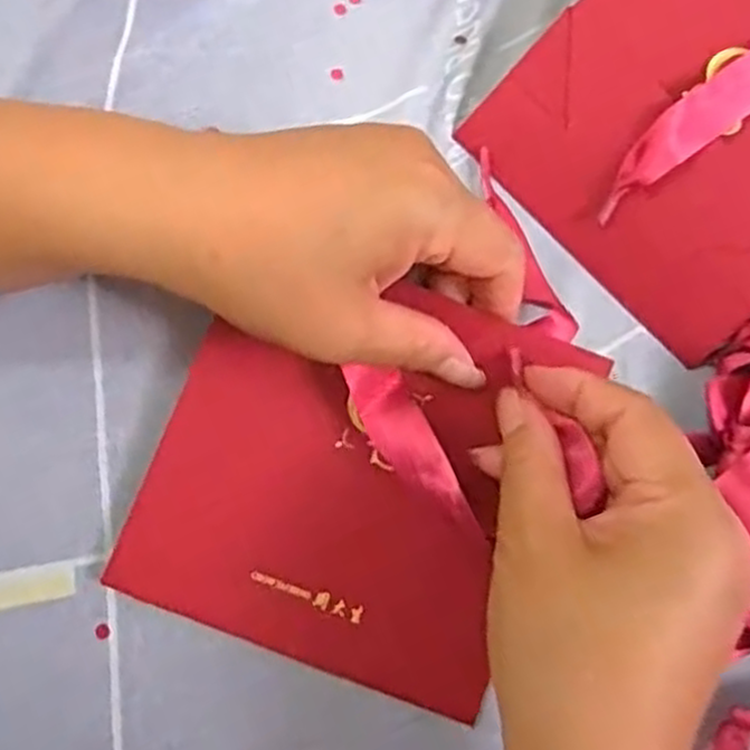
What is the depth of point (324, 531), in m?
0.276
